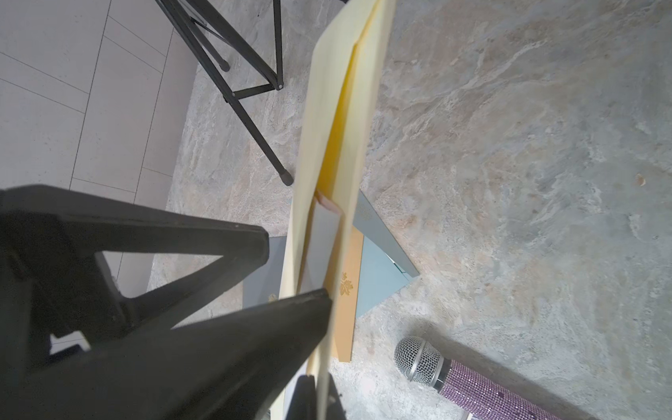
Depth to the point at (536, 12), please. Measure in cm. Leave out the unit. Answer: 37.3
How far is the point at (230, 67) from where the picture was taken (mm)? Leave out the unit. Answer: 606
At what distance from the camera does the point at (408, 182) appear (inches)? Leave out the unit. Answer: 15.8
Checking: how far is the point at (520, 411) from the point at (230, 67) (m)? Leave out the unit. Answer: 0.727
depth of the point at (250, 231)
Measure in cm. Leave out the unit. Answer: 12.7
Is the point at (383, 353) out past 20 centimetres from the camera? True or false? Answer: True
